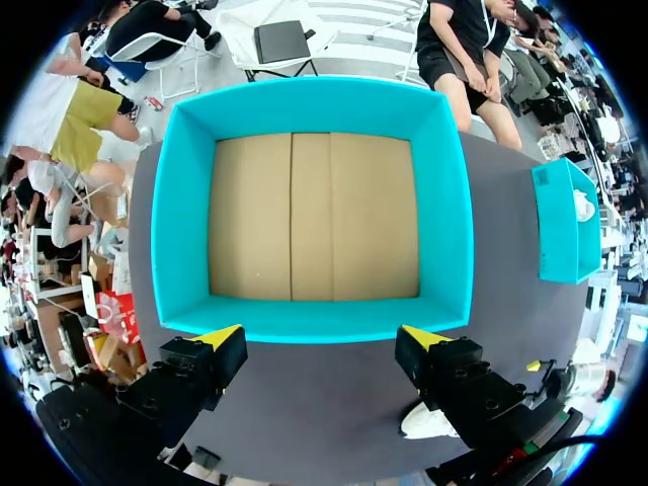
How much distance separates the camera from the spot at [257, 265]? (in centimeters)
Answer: about 32.9 cm
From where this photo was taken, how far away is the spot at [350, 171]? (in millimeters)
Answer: about 331 mm
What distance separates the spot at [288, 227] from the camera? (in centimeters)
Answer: about 33.0 cm
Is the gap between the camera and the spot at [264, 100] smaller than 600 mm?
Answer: yep
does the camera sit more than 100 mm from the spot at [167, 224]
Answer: yep
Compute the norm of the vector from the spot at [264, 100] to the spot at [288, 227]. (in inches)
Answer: about 7.7 in
